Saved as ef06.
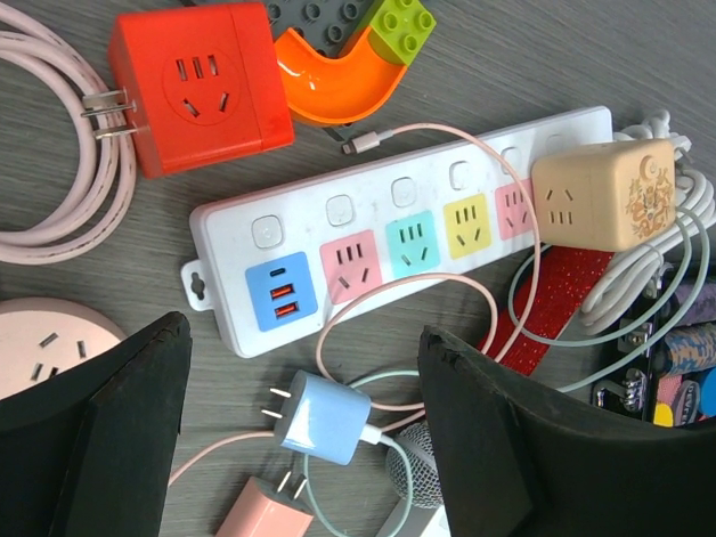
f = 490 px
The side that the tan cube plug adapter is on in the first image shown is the right.
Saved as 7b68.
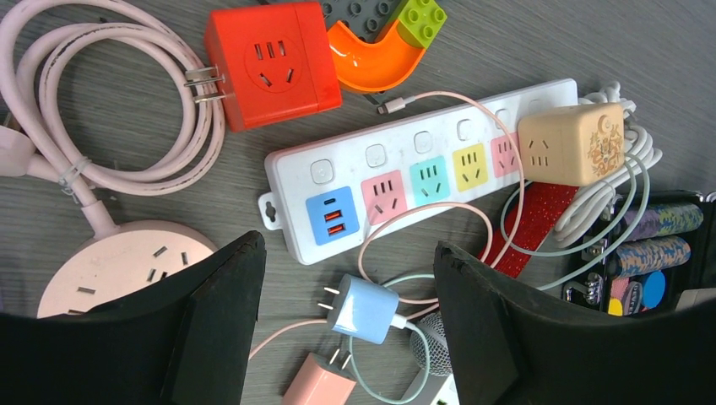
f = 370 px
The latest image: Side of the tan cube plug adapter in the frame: right.
